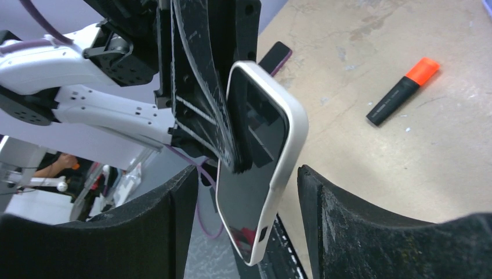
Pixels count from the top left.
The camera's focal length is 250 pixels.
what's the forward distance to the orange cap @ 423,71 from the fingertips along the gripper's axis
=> 0.197m
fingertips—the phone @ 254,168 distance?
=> 0.008m
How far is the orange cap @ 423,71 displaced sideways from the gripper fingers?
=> 0.228m to the right
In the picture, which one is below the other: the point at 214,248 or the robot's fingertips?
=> the point at 214,248
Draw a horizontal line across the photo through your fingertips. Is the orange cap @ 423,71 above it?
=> yes
